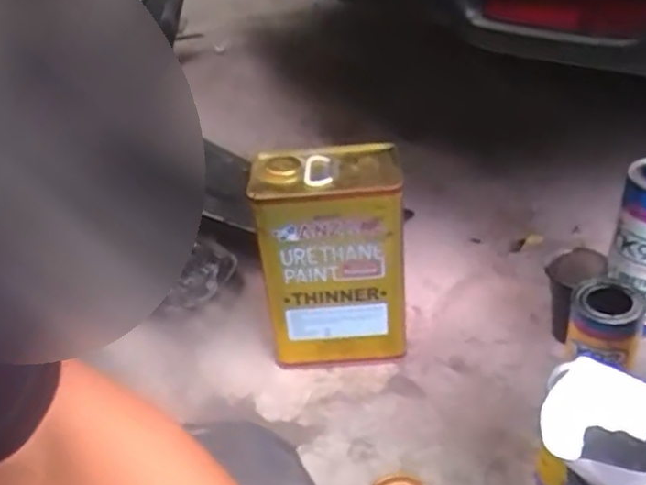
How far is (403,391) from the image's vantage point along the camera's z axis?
83.7cm

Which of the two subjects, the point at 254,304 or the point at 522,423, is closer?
the point at 522,423

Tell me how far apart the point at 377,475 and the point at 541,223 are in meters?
0.52

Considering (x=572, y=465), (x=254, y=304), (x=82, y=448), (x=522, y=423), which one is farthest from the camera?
(x=254, y=304)

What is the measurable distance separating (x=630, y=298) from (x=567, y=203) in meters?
0.37

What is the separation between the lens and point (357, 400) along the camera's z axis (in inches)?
32.59

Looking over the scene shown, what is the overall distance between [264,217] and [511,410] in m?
0.35

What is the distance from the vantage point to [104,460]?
1.122 feet

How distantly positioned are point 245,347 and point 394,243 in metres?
0.26

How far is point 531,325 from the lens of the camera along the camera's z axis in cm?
88.7

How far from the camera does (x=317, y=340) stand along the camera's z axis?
84.4 centimetres

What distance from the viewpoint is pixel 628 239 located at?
793 millimetres

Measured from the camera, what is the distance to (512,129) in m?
1.50

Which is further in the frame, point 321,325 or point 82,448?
point 321,325

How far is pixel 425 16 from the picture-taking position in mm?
811

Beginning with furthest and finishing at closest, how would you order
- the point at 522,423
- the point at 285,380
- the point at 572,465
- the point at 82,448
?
the point at 285,380 → the point at 522,423 → the point at 572,465 → the point at 82,448

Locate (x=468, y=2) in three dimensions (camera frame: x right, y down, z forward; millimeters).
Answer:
(153, -252, 747)

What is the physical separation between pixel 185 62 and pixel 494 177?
2.919ft

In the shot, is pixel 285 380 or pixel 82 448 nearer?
pixel 82 448

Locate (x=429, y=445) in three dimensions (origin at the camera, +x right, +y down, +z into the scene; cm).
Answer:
(11.5, 22.0, 76.5)

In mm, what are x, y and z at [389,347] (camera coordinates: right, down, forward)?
(81, 128, 856)

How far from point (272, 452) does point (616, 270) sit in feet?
1.77

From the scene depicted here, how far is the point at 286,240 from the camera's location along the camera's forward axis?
772 millimetres
